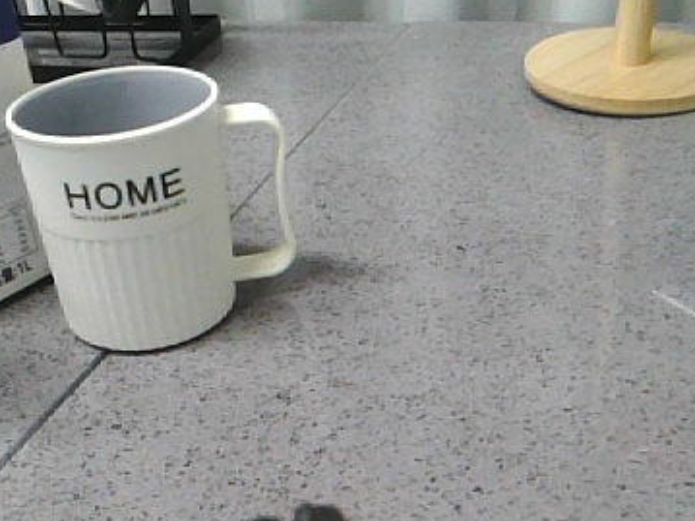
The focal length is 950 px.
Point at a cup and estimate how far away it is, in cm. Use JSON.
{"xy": [117, 144], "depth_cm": 34.1}
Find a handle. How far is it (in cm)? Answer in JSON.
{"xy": [271, 262], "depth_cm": 42.1}
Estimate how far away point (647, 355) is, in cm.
36.2
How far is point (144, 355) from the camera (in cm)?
39.2
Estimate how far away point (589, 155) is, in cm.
51.7
